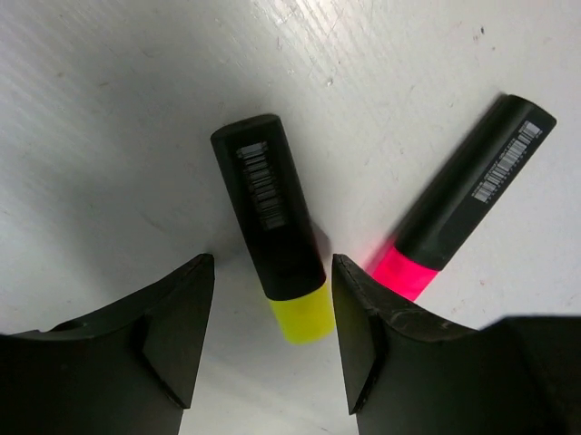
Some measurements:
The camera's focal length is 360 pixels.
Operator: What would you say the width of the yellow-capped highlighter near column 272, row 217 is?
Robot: ~0.026 m
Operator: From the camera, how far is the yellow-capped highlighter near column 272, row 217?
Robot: ~0.130 m
